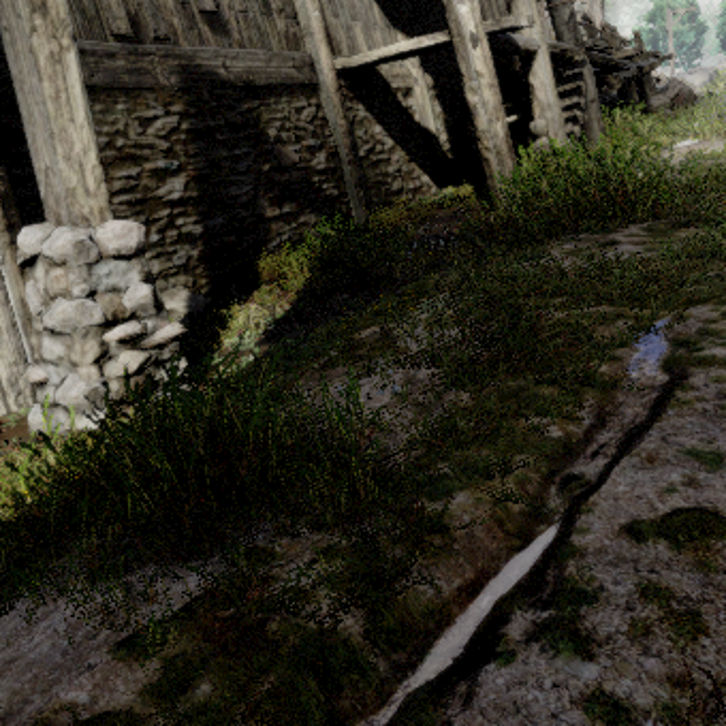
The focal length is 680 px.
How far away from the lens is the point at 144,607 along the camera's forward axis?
8.03 ft

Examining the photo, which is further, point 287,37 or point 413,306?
point 287,37

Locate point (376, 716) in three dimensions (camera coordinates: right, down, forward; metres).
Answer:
(0.05, 0.87, 1.82)

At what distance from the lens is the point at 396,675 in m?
1.92

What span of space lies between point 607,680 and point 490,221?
5.70 metres

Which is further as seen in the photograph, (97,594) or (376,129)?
(376,129)

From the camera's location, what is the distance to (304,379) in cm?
417

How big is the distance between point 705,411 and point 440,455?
1.10 metres

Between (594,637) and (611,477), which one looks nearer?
(594,637)

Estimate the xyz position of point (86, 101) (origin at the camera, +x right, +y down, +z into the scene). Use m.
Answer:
(-1.67, -1.62, 4.25)

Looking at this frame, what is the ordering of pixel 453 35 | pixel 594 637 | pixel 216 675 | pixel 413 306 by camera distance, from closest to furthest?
1. pixel 594 637
2. pixel 216 675
3. pixel 413 306
4. pixel 453 35

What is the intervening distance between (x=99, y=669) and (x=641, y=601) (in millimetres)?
1594

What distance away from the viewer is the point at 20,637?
246 centimetres

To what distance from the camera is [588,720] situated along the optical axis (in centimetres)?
161

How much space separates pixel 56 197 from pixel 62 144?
0.32 meters

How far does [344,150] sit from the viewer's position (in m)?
9.04

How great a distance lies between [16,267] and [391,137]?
6.38 m

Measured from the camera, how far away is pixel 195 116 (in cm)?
698

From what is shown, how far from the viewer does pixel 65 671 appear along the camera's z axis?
226 cm

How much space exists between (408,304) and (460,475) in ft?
7.97

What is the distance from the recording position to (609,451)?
8.59 feet

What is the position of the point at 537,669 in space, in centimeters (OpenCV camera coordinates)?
(45, 77, 179)

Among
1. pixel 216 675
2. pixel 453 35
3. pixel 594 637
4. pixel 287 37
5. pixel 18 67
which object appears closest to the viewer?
pixel 594 637
